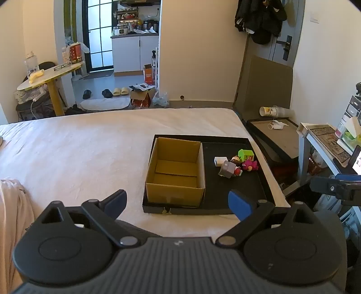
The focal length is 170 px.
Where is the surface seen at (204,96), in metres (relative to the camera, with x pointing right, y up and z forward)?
(0.284, 0.592, 1.735)

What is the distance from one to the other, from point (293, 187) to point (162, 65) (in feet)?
4.803

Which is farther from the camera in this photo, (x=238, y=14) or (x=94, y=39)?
(x=94, y=39)

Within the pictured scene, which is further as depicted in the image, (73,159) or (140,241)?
(73,159)

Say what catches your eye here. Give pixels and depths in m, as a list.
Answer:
- black tray (220, 192): 0.489 m
- bed (78, 154): 0.577 m
- green cube (245, 154): 0.558 m
- white block (220, 162): 0.564 m
- grey cube (228, 169): 0.512 m
- dark low table (277, 135): 0.767 m

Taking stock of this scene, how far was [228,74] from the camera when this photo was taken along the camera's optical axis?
62.05 inches

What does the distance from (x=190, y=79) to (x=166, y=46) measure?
41.7 centimetres

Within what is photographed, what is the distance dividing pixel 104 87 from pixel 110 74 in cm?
63.0

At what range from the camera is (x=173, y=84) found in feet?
5.275

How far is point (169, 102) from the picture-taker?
169.6 cm

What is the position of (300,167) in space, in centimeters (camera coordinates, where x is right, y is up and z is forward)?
(52.8, -6.8, 58.3)

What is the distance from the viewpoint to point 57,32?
3.311 ft

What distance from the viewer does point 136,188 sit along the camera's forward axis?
18.89 inches

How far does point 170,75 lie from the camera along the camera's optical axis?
153.6cm

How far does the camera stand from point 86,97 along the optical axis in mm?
1836

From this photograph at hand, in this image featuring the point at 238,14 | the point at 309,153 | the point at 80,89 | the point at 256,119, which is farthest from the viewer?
the point at 80,89

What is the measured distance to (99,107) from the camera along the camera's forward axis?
1619mm

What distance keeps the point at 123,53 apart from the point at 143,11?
2.837 feet
